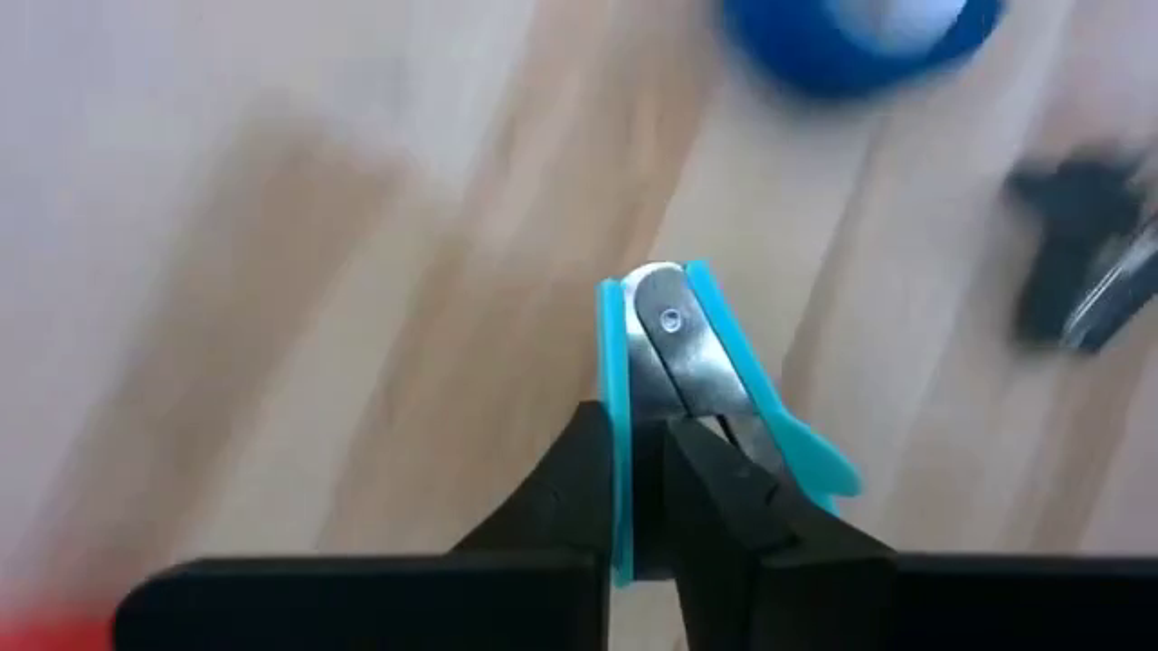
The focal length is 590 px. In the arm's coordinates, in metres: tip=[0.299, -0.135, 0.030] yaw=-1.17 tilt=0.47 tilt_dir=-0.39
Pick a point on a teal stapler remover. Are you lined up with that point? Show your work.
Teal stapler remover: at (673, 362)
Where the gripper would land: (562, 403)
Error right in the image ≈ 0.006 m
Error up in the image ≈ 0.014 m
Image right, in the arm's axes = (cos(yaw), sin(yaw)) = (cos(-1.17), sin(-1.17)) = (0.390, -0.921)
Image up, in the arm's axes = (-sin(yaw), cos(yaw)) = (0.921, 0.390)
Move = error right · image right + error up · image up = 0.006 · (0.390, -0.921) + 0.014 · (0.921, 0.390) = (0.015, 0.000) m
Target = tip + move = (0.299, -0.135) + (0.015, 0.000) = (0.314, -0.135) m
Distance to move = √(0.015² + 0.000²) = 0.015 m
Lined up (within 0.02 m)? 0.015 < 0.02, so yes
